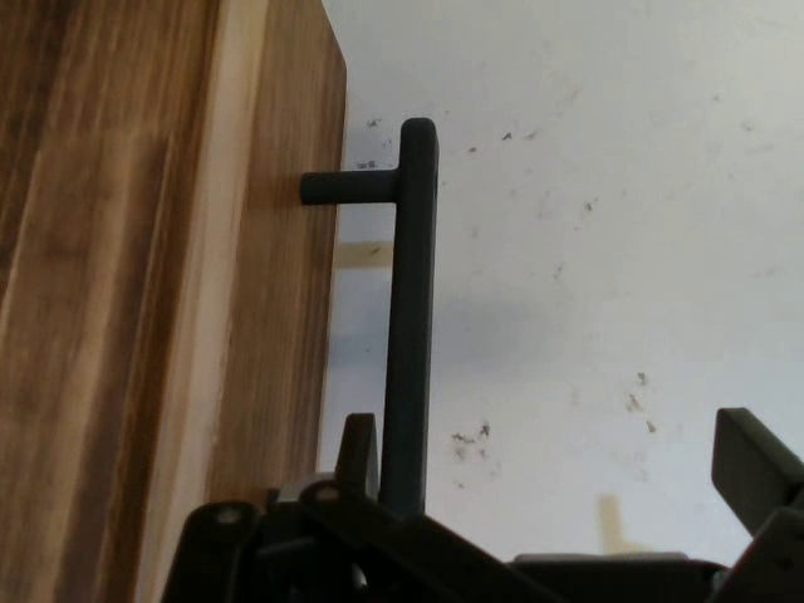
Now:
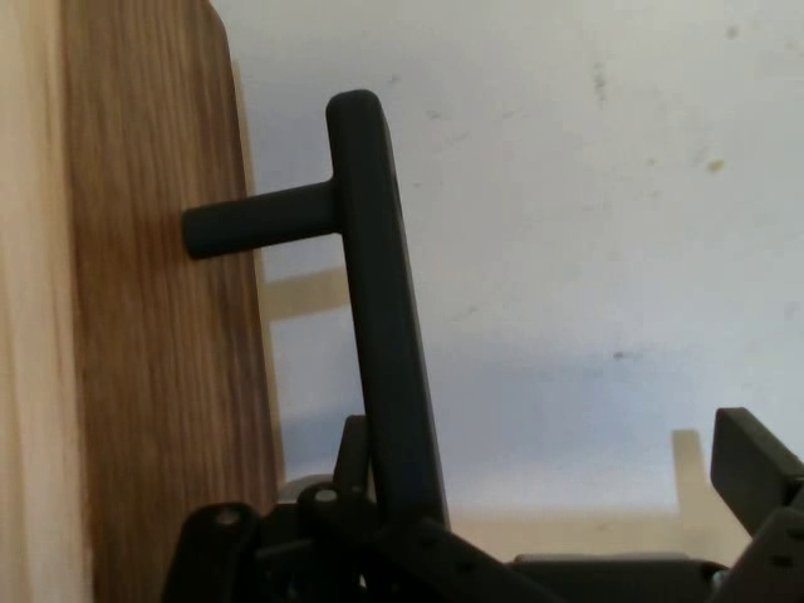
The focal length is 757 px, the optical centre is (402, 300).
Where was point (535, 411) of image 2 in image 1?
out of view
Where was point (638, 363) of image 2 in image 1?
out of view
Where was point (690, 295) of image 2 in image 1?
out of view
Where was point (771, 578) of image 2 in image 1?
on the gripper
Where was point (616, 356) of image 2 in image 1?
out of view
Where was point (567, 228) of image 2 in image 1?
out of view
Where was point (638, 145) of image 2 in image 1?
out of view
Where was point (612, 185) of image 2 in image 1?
out of view
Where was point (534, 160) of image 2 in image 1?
out of view
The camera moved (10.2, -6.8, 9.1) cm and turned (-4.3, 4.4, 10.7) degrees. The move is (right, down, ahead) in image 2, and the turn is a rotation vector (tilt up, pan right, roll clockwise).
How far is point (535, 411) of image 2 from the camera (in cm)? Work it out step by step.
In image 1: out of view, so can't triangulate
Depth by eye ≈ 23.7 cm
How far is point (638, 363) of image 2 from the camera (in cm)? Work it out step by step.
In image 1: out of view, so can't triangulate
Depth by eye ≈ 23.4 cm
